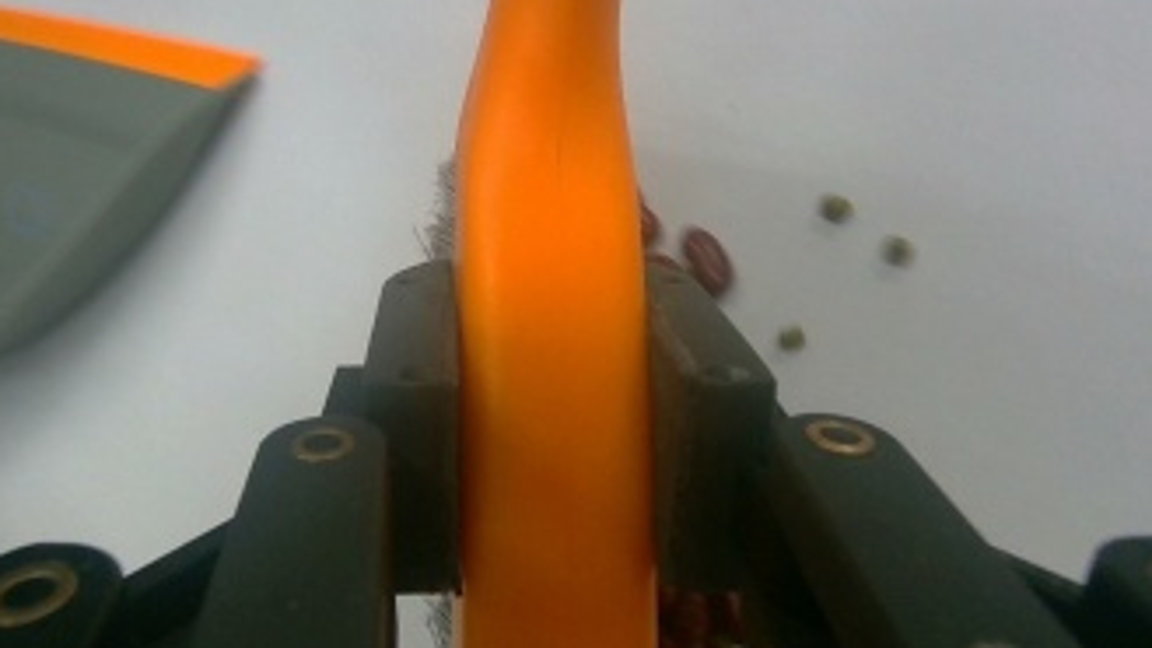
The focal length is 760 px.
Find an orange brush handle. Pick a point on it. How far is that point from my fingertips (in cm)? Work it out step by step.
Where the fingertips would meet: pixel (538, 376), depth ≈ 11.2 cm
Orange brush handle: pixel (554, 628), depth ≈ 8.0 cm
Ahead = object depth − fingertip depth = 8.0 − 11.2 = -3.2 cm
Right of the fingertips ≈ -0.1 cm
Down from the fingertips ≈ 2.5 cm
Distance = √(ahead² + right² + down²) = √((-3.2)² + (-0.1)² + 2.5²) = 4.1 cm
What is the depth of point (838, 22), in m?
0.171
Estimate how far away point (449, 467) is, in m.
0.076
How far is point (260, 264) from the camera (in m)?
0.212
